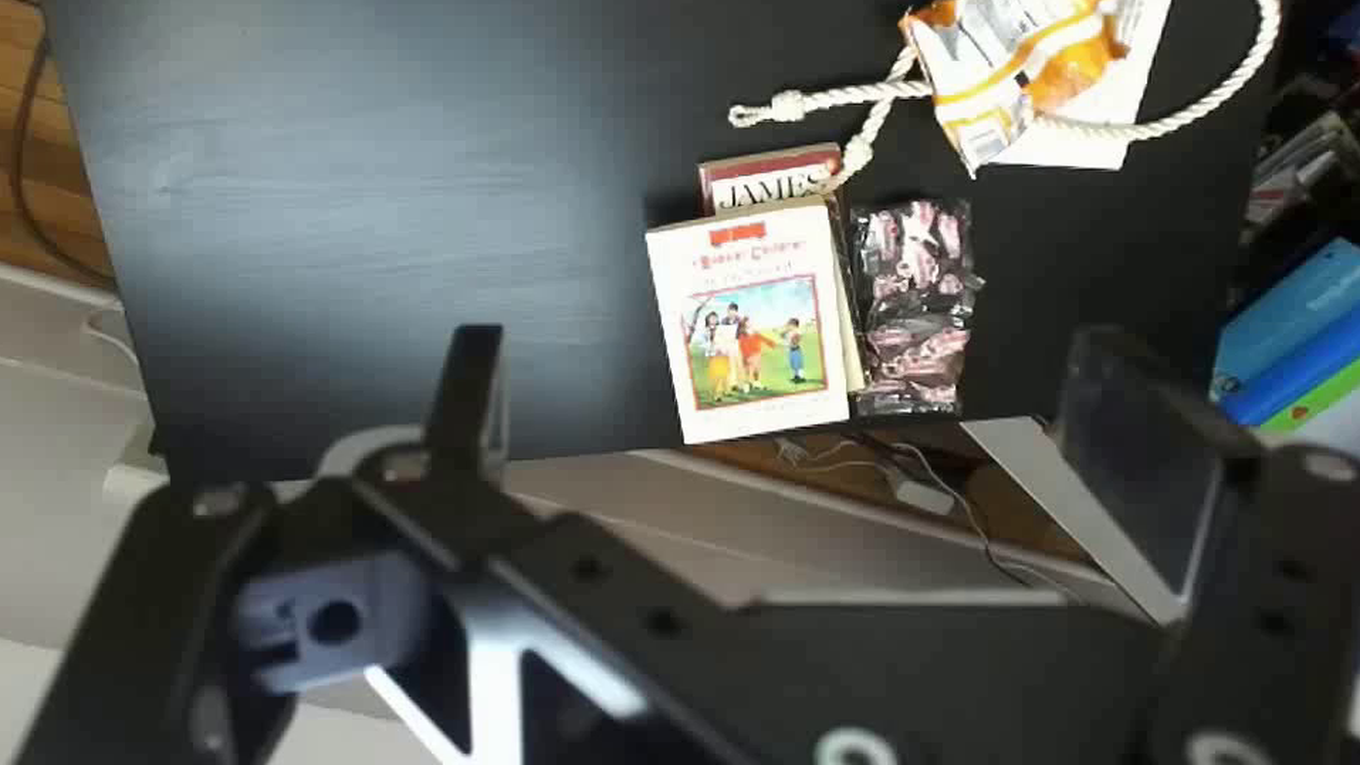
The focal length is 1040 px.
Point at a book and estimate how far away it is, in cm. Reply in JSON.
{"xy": [740, 263], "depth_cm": 78.8}
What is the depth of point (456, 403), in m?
0.13
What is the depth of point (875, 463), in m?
1.53
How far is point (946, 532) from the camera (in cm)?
155.3
